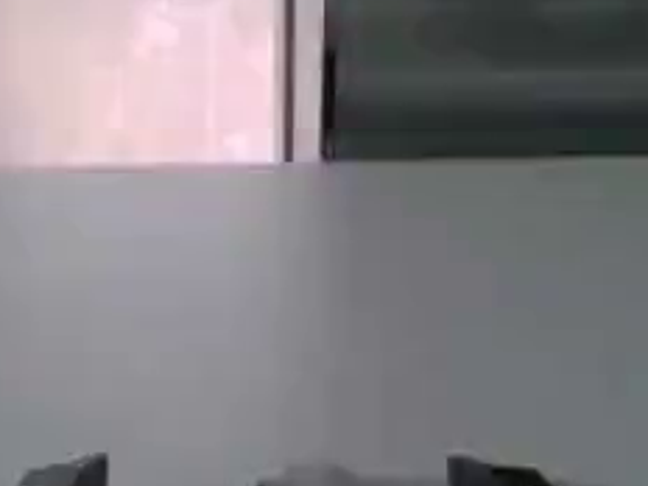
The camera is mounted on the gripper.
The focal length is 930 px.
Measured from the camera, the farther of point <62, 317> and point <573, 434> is point <62, 317>.
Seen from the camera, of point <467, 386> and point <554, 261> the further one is point <554, 261>.
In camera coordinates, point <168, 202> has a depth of 22.8 inches.
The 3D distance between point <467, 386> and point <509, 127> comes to 48.2 inches.
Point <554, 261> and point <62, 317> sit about 10.3 inches from each other.
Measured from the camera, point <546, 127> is 61.6 inches away.
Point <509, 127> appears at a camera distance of 61.3 inches.
